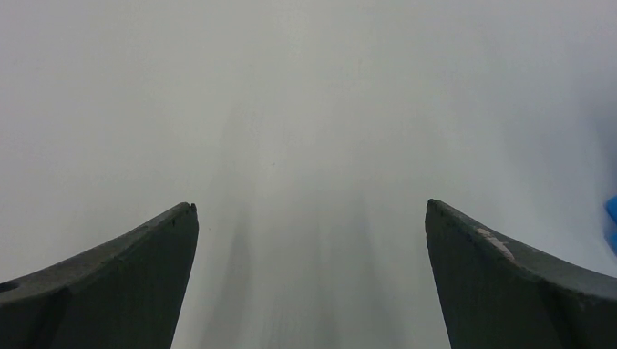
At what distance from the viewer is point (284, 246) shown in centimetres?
20.1

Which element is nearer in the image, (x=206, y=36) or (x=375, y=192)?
(x=375, y=192)

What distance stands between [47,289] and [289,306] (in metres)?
0.13

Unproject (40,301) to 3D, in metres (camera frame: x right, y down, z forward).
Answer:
(-0.044, 0.021, 0.065)

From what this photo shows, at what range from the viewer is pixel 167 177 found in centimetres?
21.8

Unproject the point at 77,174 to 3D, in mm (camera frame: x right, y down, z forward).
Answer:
(-128, 0, 218)

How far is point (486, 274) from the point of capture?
0.322 feet

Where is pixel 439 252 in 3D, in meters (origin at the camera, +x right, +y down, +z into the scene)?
(0.044, 0.026, 0.132)

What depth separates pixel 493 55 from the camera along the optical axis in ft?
0.83

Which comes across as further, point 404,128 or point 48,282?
point 404,128

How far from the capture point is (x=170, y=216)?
0.413ft

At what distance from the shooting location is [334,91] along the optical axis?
0.798 feet

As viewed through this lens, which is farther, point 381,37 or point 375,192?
point 381,37

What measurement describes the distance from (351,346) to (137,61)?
0.700ft

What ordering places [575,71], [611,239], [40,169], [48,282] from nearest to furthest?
[48,282] < [611,239] < [40,169] < [575,71]

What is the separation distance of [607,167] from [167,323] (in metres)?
0.24

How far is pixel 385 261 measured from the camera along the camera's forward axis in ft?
0.65

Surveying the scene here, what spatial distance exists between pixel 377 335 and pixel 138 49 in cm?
22.6

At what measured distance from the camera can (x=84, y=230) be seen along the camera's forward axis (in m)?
0.20

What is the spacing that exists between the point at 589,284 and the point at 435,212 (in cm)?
6.6

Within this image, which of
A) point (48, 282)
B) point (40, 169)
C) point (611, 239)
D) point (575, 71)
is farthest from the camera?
point (575, 71)

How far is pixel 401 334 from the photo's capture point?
0.18 metres

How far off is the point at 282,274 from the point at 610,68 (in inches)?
9.66
